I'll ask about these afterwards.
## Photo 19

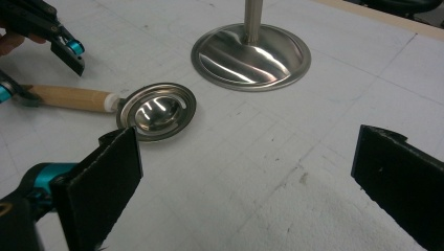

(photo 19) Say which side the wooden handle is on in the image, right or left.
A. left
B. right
A. left
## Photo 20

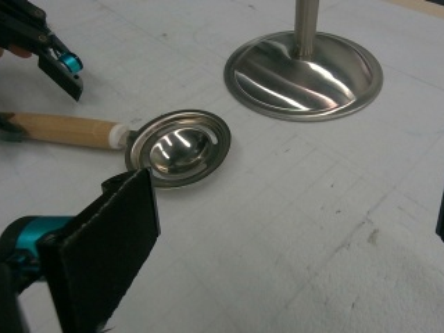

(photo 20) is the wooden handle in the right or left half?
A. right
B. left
B. left
